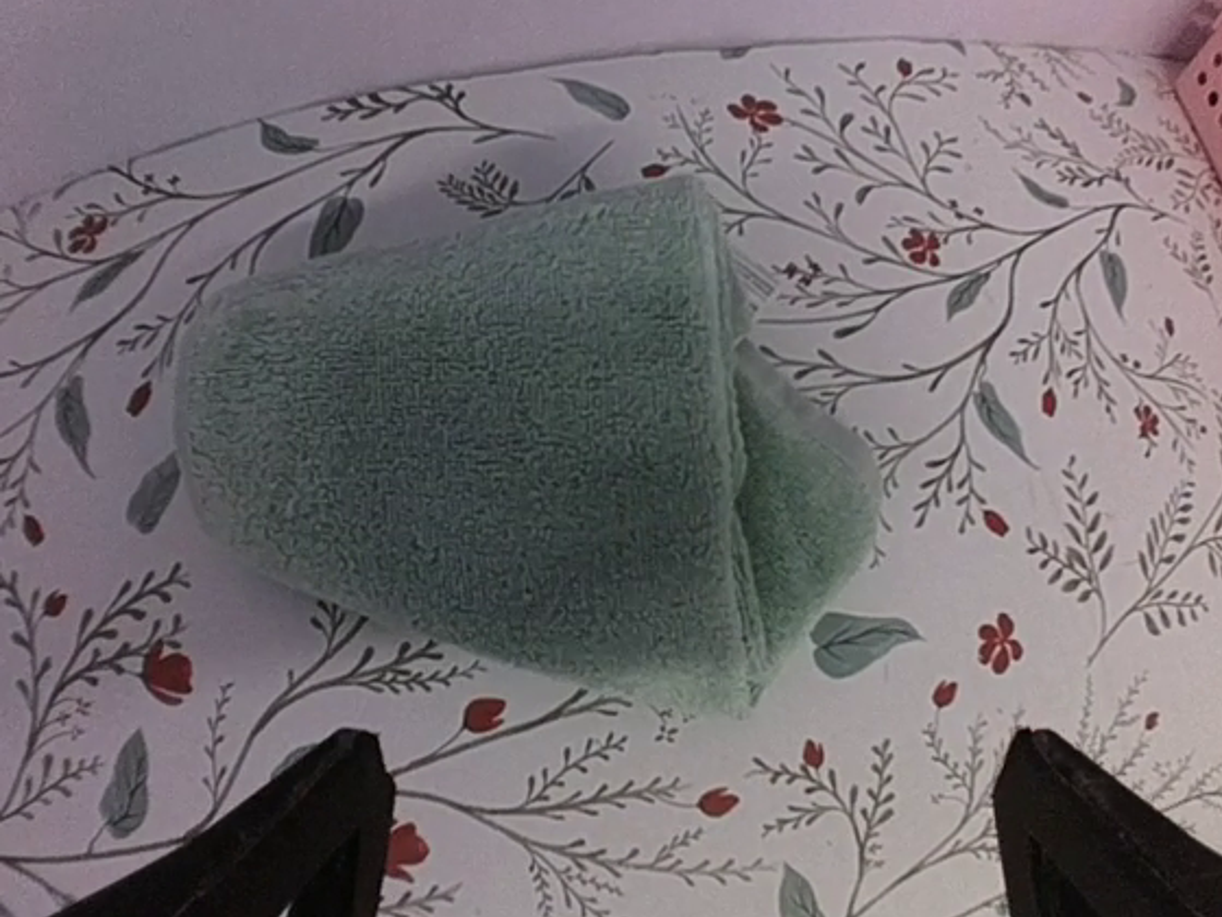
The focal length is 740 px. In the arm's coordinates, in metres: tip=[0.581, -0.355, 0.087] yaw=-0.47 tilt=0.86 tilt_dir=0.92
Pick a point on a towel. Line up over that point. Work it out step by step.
Towel: pixel (511, 437)
Going straight down, the gripper lands at: (628, 745)
Error right in the image ~ -0.029 m
Error up in the image ~ 0.062 m
Image right, in the arm's axes = (cos(yaw), sin(yaw)) = (cos(-0.47), sin(-0.47)) = (0.892, -0.453)
Image up, in the arm's axes = (-sin(yaw), cos(yaw)) = (0.453, 0.892)
Move = error right * image right + error up * image up = -0.029 * (0.892, -0.453) + 0.062 * (0.453, 0.892) = (0.002, 0.068) m
Goal = tip + move = (0.581, -0.355) + (0.002, 0.068) = (0.583, -0.287) m
Length of the move = sqrt(0.002**2 + 0.068**2) = 0.068 m
Already lined up (within 0.02 m)? 0.068 >= 0.02, so no
